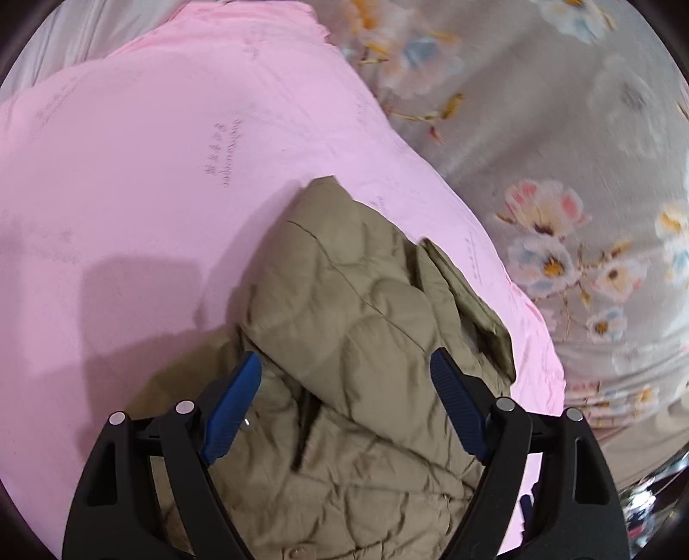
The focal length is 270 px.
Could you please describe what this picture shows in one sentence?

A black gripper with blue pads on its fingertips is positioned over a crumpled olive-green quilted garment lying on a pink sheet, with a grey floral fabric beside it.

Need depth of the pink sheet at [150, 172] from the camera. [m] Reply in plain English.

Relative to the camera, the pink sheet at [150, 172] sits at a depth of 0.150 m.

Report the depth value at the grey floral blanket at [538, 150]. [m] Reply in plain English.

The distance from the camera to the grey floral blanket at [538, 150] is 0.378 m.

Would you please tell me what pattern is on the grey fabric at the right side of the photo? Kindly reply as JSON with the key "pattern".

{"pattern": "floral"}

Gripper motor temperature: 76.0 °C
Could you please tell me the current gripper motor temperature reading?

It is 76.0 °C.

